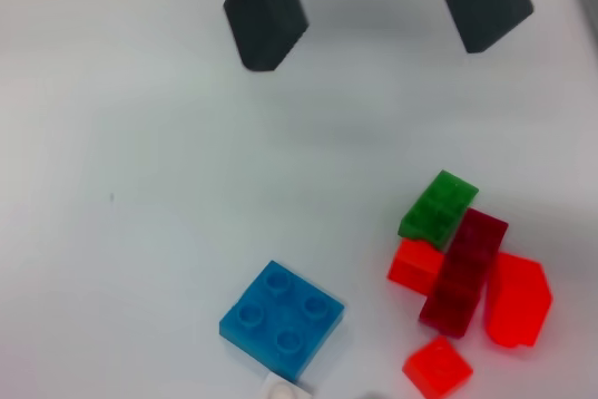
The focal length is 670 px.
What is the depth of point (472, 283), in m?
0.236
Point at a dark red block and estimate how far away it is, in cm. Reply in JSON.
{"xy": [462, 271], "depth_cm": 23.9}
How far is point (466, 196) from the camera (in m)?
0.259
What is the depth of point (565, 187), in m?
0.277
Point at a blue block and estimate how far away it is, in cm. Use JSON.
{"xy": [281, 318], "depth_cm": 23.0}
